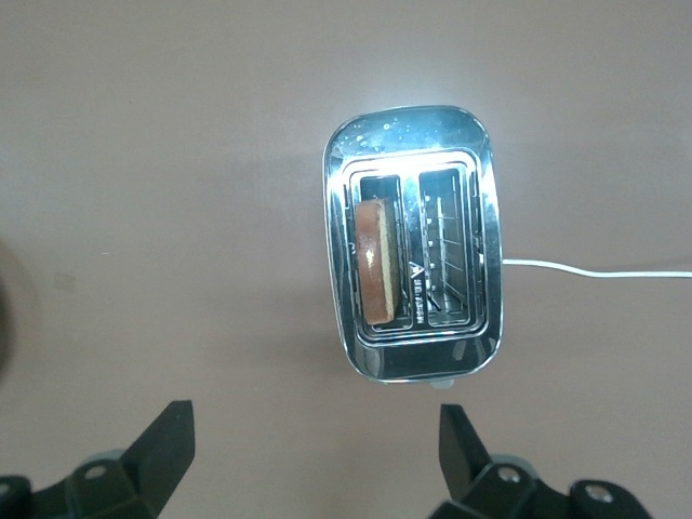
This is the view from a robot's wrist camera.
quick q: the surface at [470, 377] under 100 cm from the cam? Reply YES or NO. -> YES
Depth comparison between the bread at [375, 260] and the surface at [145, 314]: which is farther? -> the surface at [145, 314]
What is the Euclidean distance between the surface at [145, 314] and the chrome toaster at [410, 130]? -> 43.9 cm
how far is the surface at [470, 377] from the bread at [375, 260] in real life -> 33.0 cm
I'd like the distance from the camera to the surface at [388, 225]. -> 37.0 cm
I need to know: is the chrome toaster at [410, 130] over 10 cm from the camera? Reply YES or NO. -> YES
